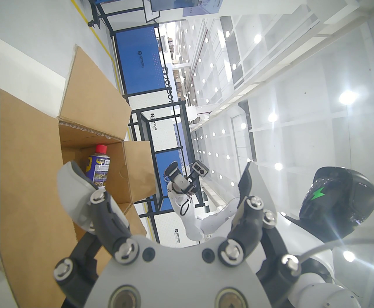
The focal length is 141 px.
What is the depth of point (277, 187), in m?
4.040
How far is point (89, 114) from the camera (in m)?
0.265
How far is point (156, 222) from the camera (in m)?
3.336
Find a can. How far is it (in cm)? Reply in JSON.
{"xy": [100, 168], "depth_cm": 42.7}
